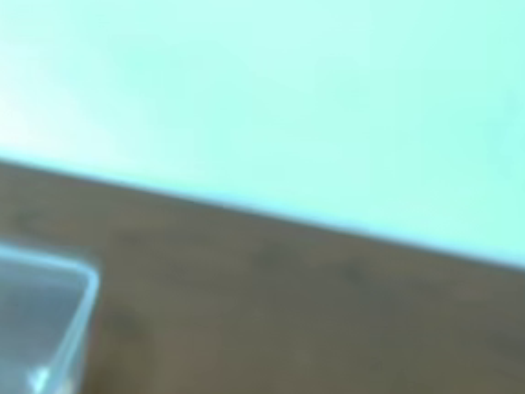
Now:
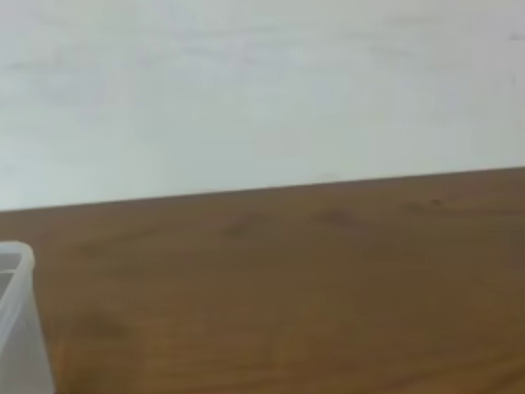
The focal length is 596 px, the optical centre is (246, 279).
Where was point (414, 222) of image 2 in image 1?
[418, 300]
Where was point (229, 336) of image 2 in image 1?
[235, 371]
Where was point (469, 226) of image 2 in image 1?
[464, 319]
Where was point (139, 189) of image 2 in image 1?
[185, 188]
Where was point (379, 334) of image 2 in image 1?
out of view
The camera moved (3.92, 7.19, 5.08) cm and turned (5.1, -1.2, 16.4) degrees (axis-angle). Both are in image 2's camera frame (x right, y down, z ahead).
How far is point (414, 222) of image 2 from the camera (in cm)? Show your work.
Match in image 1: (418, 300)
Lens distortion: small
Without the rotation = (418, 300) rotated by (-5.1, 1.2, -16.4) degrees = (439, 301)
Disparity in y = 301 - 222 = 79 px
Pixels from centre = 301 - 279 = 22 px
Depth = (focal length · move down - pixels from centre · move ahead) / disparity = (596 · 7.19 - 22 · 5.08) / 79 = (4285.24 - 111.76) / 79 = 4173.48 / 79 = 52.8 cm
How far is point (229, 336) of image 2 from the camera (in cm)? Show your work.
Match in image 1: (235, 371)
Lens distortion: small
Without the rotation = (235, 371) rotated by (-5.1, 1.2, -16.4) degrees = (282, 423)
Disparity in y = 423 - 336 = 87 px
Pixels from centre = 423 - 279 = 144 px
Depth = (focal length · move down - pixels from centre · move ahead) / disparity = (596 · 7.19 - 144 · 5.08) / 87 = (4285.24 - 731.52) / 87 = 3553.72 / 87 = 40.8 cm
